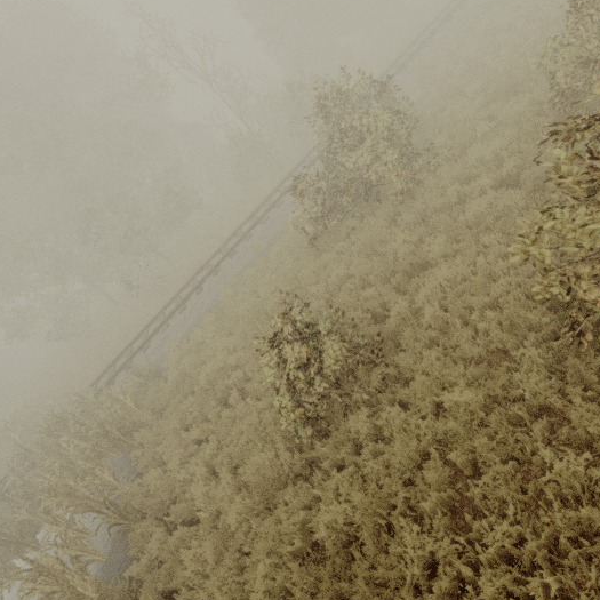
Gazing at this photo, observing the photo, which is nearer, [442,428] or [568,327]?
[568,327]

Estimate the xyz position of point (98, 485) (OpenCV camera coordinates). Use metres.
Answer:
(-5.03, 4.60, 9.57)

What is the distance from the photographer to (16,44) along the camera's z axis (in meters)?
19.6

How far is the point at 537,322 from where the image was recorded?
5412mm

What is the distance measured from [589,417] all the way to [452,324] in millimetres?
2624

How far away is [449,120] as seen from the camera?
11180 mm

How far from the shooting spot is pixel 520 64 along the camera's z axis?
31.8ft

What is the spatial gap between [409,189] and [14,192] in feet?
77.1

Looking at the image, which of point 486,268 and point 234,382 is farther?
point 234,382

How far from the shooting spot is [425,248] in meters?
7.86

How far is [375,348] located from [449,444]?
6.25 ft

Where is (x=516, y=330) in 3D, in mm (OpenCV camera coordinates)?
(3185, 437, 5389)

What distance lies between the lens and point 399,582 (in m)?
4.57

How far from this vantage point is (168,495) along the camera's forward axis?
8704mm

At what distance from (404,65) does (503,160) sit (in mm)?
12419

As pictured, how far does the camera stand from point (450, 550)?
4239 millimetres

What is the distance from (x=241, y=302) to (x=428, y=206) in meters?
7.00

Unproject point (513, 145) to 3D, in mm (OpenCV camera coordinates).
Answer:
(4937, -3575, 8148)

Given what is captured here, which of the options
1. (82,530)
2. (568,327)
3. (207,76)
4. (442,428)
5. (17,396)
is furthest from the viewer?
(17,396)

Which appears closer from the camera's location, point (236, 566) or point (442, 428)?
point (442, 428)

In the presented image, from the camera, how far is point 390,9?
25.8m

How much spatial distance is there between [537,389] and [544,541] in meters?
1.68

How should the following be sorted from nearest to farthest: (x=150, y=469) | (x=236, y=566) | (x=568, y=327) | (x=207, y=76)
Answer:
(x=568, y=327) < (x=236, y=566) < (x=150, y=469) < (x=207, y=76)
